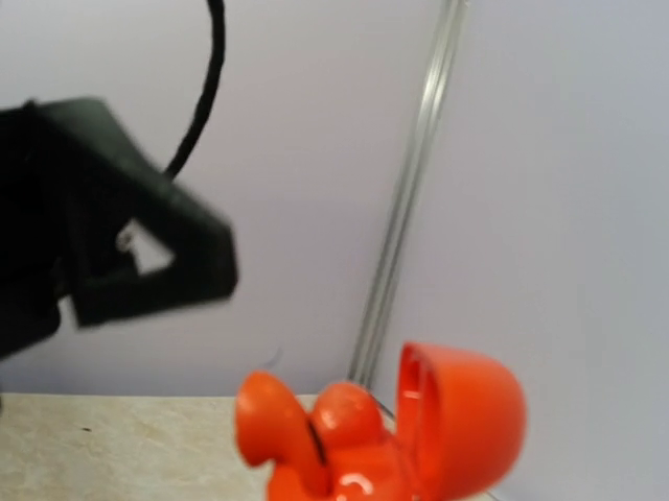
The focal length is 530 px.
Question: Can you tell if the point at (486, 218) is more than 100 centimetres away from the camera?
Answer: Nope.

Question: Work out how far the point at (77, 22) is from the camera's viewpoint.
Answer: About 60.2 centimetres.

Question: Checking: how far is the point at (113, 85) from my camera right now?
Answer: About 64.6 centimetres.

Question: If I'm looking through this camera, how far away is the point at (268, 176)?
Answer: About 79.7 centimetres.

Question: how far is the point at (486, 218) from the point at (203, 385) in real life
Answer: About 51.7 centimetres.

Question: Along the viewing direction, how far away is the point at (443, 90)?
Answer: About 90.2 centimetres.

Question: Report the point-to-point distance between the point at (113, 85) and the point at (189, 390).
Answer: About 47.3 centimetres.

